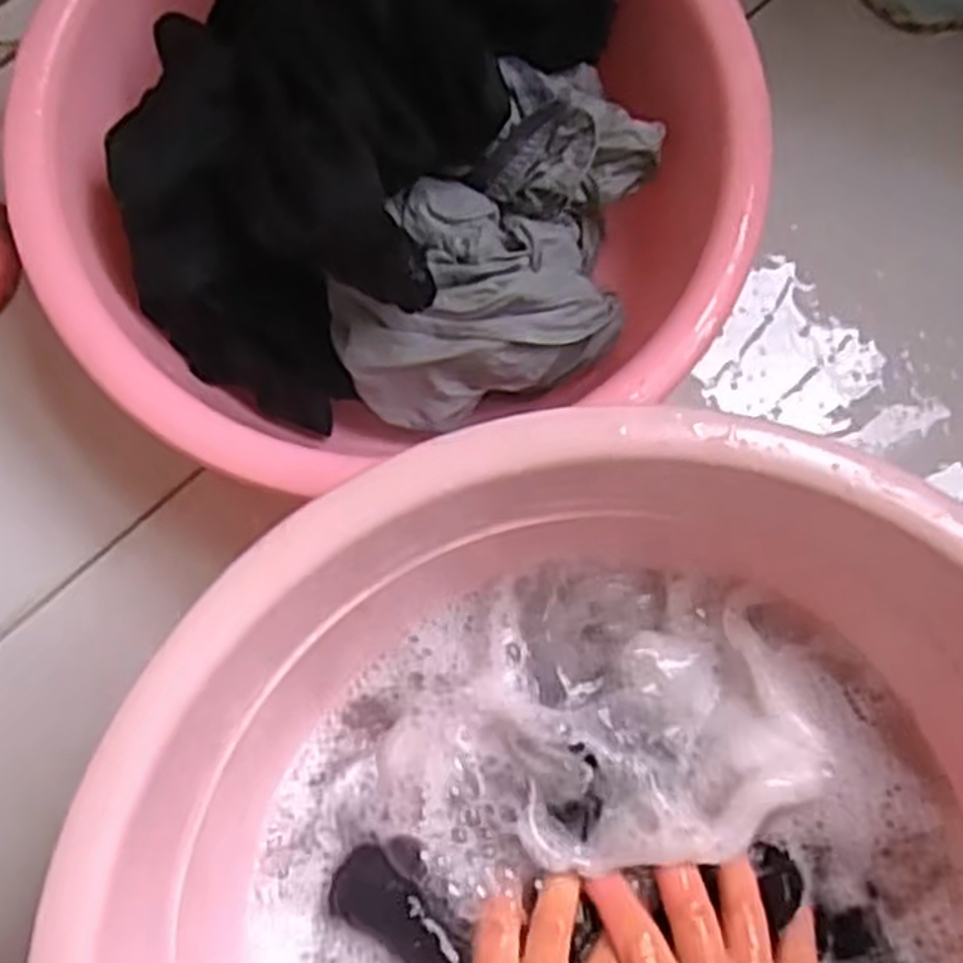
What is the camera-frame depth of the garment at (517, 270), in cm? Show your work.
Edges: (627, 111), (384, 421)
True size parallel to the image plane ≈ 19.8 cm
Apparent size = √((627 − 384)² + (421 − 111)²) = 394 px
Focal length ≈ 1000 px
Distance = focal length × true size / apparent size = 1000 × 19.8 / 394 = 50.3 cm
